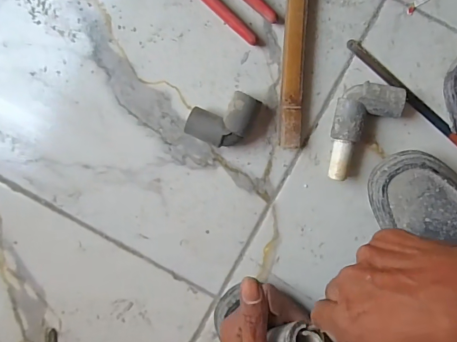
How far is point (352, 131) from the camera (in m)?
0.402
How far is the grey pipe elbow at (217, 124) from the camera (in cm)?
42.4
